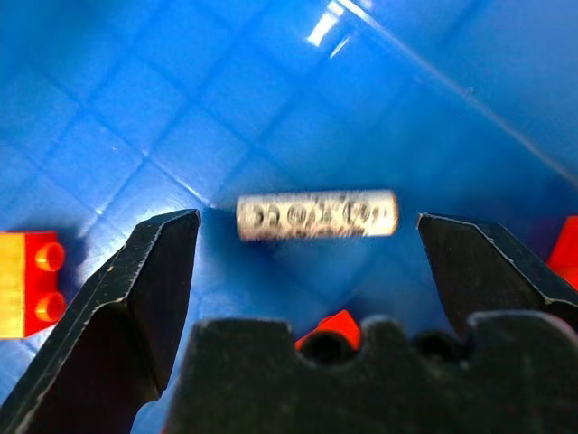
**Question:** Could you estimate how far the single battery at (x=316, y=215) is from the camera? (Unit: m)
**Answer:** 0.102 m

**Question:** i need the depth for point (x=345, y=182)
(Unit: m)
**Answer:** 0.110 m

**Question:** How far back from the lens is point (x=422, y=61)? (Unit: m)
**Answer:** 0.110 m

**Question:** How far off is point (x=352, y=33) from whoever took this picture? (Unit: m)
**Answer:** 0.111 m

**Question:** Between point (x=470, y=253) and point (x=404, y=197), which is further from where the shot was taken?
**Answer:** point (x=404, y=197)

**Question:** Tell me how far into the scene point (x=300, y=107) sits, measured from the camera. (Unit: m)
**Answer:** 0.111 m

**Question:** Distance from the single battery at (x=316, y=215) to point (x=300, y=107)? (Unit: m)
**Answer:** 0.035 m

